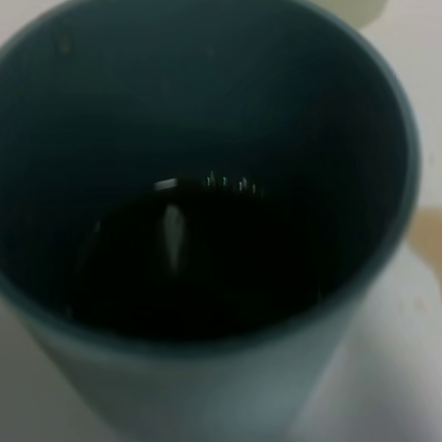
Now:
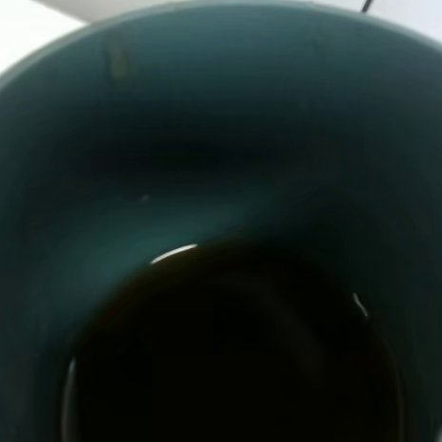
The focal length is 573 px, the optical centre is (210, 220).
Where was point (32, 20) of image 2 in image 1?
out of view
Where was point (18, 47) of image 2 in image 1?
out of view
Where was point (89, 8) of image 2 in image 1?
out of view
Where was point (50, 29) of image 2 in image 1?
out of view
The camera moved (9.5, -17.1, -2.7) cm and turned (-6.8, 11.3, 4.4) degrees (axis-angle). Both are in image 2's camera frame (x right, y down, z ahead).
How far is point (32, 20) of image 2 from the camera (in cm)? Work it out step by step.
In image 1: out of view, so can't triangulate
Depth by eye ≈ 35.2 cm
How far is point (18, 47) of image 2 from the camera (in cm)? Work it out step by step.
In image 1: out of view, so can't triangulate
Depth by eye ≈ 34.1 cm
